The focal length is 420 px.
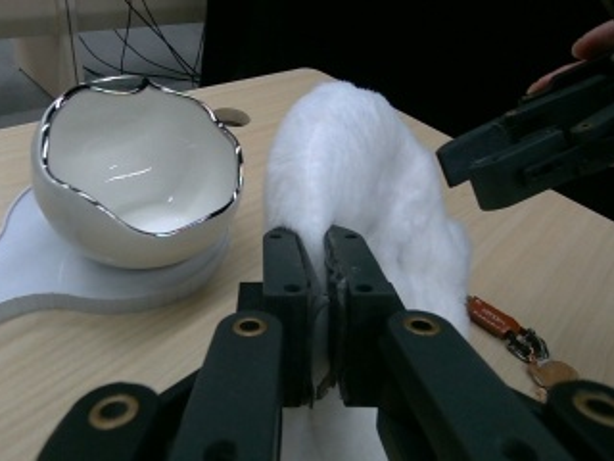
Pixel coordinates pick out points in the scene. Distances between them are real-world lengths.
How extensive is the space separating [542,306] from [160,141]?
0.342 metres

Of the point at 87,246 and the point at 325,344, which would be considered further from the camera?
the point at 87,246

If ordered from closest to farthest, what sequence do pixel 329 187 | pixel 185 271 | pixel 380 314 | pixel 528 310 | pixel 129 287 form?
pixel 380 314, pixel 329 187, pixel 129 287, pixel 185 271, pixel 528 310

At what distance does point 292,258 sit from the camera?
93mm

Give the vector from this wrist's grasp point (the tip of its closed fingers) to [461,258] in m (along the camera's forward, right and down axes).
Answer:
(0.073, 0.066, 0.005)

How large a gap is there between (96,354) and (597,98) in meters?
0.309

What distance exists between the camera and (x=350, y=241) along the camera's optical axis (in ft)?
0.349

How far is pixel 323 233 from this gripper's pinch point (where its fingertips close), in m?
0.009

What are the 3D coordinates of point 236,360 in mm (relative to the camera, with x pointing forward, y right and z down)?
(62, -11, 19)

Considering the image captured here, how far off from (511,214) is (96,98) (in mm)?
426

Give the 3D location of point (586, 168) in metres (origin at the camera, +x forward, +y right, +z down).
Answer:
(0.184, 0.117, -0.026)

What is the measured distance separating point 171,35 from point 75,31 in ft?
2.114

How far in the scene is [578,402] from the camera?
2.32 inches

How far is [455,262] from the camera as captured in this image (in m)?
0.185

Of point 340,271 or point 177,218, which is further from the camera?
point 177,218

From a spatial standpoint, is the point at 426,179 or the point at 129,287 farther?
the point at 129,287

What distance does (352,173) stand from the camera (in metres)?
0.152

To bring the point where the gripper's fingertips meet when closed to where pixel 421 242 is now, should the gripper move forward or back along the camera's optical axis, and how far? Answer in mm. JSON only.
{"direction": "forward", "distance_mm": 66}

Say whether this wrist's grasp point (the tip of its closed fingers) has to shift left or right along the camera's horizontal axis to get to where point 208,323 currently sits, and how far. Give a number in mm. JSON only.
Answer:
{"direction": "left", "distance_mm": 68}

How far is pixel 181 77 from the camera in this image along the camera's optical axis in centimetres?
197.2

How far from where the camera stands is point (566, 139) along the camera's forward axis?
18.8 cm

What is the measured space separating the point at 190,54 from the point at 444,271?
7.030 feet

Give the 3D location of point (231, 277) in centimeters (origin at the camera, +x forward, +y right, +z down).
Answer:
(31.5, -5.8, 3.6)

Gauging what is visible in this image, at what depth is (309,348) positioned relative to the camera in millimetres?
87

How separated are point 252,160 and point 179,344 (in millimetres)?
237

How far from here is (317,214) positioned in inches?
4.78

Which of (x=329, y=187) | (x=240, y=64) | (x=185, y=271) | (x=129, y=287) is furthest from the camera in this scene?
(x=240, y=64)
